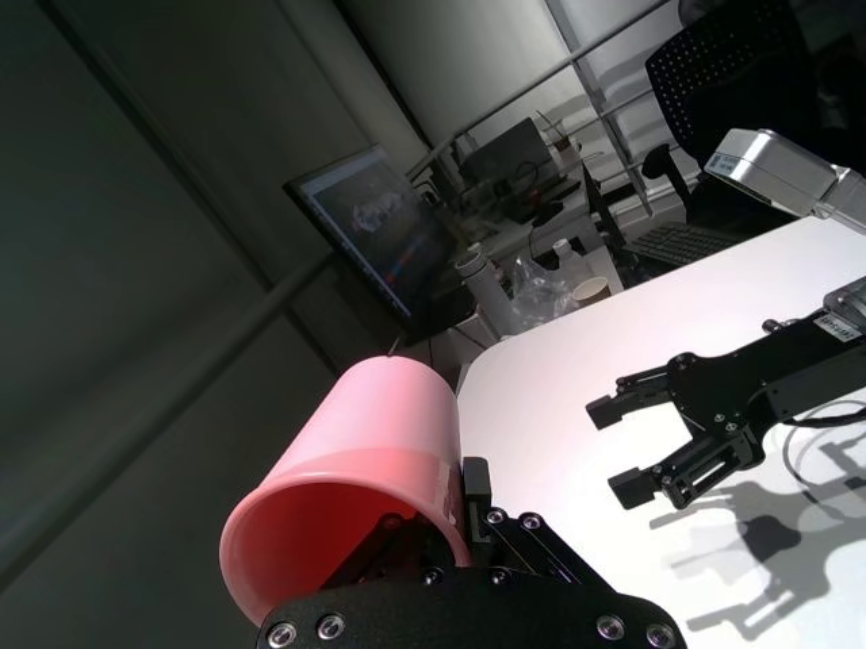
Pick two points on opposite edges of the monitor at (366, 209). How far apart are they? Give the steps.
Physical size: about 36.9 cm
Edges: (330, 165), (432, 287)
Size in the image = sqrt((432 - 330)^2 + (287 - 165)^2) = 159 px
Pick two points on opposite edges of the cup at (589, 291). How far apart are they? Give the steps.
Physical size: about 7.4 cm
Edges: (572, 299), (608, 284)
Size in the image = sqrt((608 - 572)^2 + (299 - 284)^2) = 39 px
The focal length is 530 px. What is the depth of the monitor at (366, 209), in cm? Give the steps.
Depth = focal length * physical size / size in the image = 530 * 36.9 / 159 = 123.0 cm
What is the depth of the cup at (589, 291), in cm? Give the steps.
Depth = focal length * physical size / size in the image = 530 * 7.4 / 39 = 100.6 cm
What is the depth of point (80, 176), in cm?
104.6
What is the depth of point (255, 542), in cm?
15.1
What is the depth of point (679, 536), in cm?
37.4
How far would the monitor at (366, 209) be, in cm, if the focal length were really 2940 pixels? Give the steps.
Depth = focal length * physical size / size in the image = 2940 * 36.9 / 159 = 682.3 cm
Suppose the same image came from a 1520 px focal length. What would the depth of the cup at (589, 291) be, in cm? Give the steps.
Depth = focal length * physical size / size in the image = 1520 * 7.4 / 39 = 288.4 cm
